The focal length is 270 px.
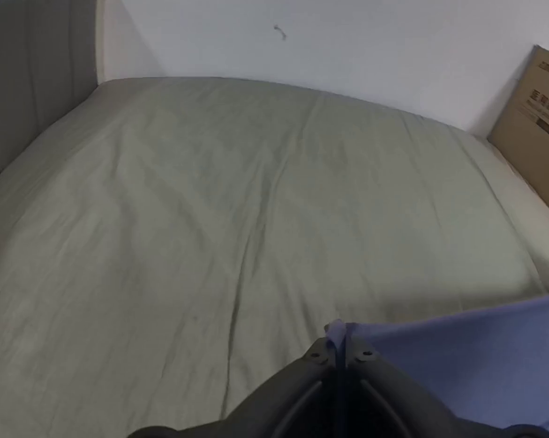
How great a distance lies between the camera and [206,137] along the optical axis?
1.541 ft

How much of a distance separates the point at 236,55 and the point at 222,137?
425mm

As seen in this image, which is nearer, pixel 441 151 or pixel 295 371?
pixel 295 371

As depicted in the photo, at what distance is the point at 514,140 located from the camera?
697mm

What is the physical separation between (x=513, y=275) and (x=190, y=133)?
62.3cm

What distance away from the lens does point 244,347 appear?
219mm

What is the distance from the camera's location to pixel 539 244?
373 millimetres

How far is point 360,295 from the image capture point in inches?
10.52

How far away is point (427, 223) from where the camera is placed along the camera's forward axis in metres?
0.37

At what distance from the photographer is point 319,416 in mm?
70

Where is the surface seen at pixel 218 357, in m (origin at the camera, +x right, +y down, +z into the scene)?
(-0.054, 0.118, 0.210)

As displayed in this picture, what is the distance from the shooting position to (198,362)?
0.670 feet

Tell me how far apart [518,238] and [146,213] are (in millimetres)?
647

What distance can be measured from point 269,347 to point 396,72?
0.88m

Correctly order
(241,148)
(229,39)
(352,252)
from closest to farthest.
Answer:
(352,252)
(241,148)
(229,39)

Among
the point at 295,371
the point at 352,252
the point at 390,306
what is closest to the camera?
the point at 295,371

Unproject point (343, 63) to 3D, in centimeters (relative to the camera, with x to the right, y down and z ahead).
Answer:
(19.0, -49.1, 72.4)

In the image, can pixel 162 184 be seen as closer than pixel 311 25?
Yes

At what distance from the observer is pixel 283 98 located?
2.186ft

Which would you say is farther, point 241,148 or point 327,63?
point 327,63

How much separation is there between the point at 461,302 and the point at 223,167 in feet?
1.27

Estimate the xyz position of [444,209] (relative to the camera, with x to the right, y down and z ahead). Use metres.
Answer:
(0.296, -0.019, 0.401)

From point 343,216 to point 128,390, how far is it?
0.32 metres
